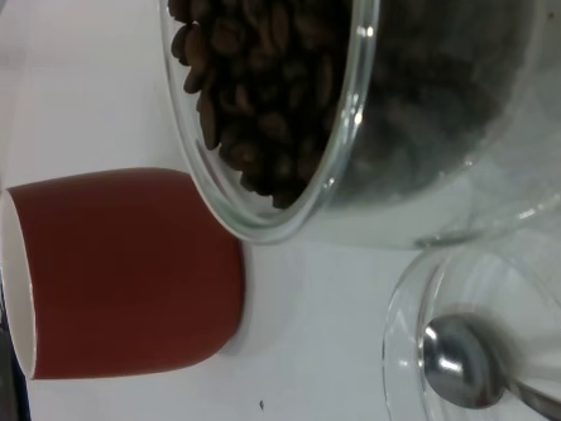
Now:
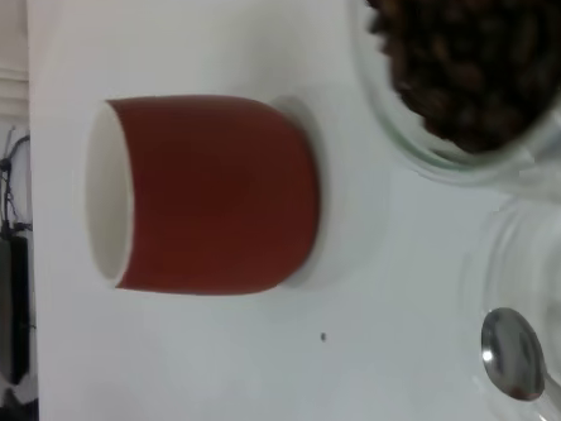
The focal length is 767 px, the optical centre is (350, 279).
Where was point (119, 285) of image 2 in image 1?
[34, 377]
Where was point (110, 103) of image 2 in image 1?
[10, 191]
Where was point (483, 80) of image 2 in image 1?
[289, 128]
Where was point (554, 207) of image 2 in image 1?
[447, 249]
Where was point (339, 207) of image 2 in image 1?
[262, 269]
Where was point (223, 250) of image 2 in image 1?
[141, 328]
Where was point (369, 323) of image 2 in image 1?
[303, 387]
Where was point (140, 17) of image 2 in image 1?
[79, 98]
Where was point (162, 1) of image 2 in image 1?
[94, 81]
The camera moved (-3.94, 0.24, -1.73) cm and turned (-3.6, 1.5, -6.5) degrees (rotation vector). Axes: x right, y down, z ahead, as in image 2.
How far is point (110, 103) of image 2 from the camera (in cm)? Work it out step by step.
Match in image 1: (10, 191)
Lens distortion: small
Corrected for the turn = (10, 191) rotated by (3.6, -1.5, 6.5) degrees = (-3, 100)
Shift in x = -3 - 110 = -113 px
Pixels from centre = -3 - 350 = -353 px
Depth = (focal length · move right - pixels from centre · move ahead) / shift = (767 · (-3.94) - (-353) · (-1.73)) / (-113) = (-3021.98 - 610.69) / (-113) = -3632.67 / (-113) = 32.1 cm
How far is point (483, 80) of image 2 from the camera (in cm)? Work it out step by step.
Match in image 1: (289, 128)
Lens distortion: small
Corrected for the turn = (289, 128) rotated by (3.6, -1.5, 6.5) degrees = (288, 70)
Shift in x = 288 - 483 = -195 px
Pixels from centre = 288 - 350 = -62 px
Depth = (focal length · move right - pixels from centre · move ahead) / shift = (767 · (-3.94) - (-62) · (-1.73)) / (-195) = (-3021.98 - 107.26) / (-195) = -3129.24 / (-195) = 16.0 cm
